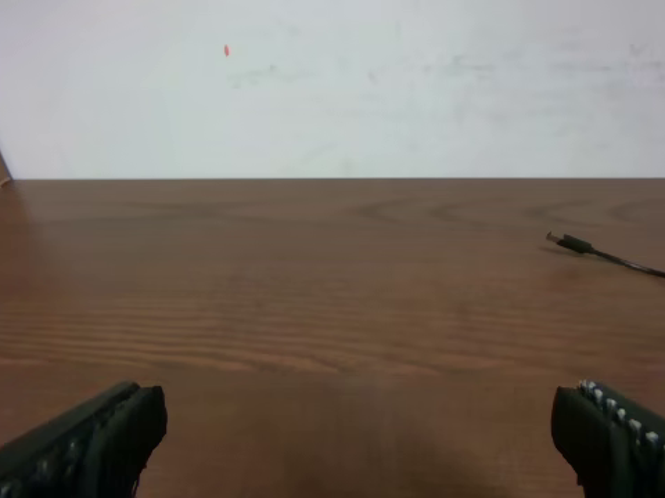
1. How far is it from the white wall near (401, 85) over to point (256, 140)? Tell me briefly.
About 20.4 centimetres, straight-line.
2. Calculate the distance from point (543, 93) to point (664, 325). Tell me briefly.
About 32.0 centimetres, straight-line.
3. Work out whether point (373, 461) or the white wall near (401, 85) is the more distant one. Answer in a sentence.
The white wall near (401, 85), it's more distant.
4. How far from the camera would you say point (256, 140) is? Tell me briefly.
Approximately 61.3 centimetres.
